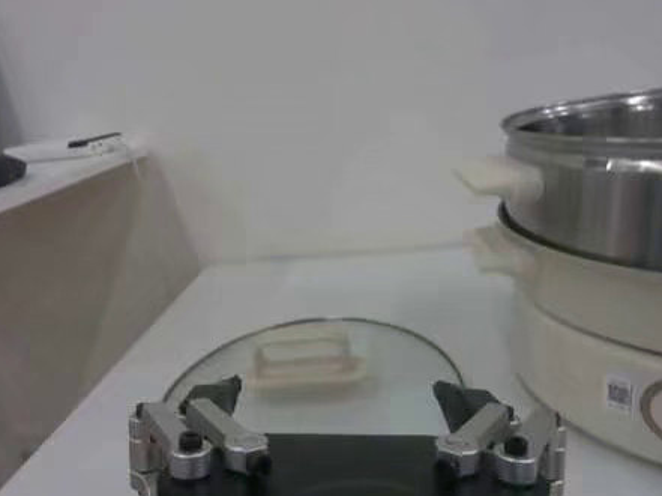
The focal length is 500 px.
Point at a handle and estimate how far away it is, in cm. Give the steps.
Pixel: (496, 176)
Opposite edges: (460, 179), (542, 179)
Span in pixels = 542 - 460 = 82 px
Physical span ~ 5.5 cm
Depth = focal length * physical span / span in pixels = 500 * 5.5 / 82 = 33.5 cm
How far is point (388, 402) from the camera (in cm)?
44.8
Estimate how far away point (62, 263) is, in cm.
87.4
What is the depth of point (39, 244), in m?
0.866
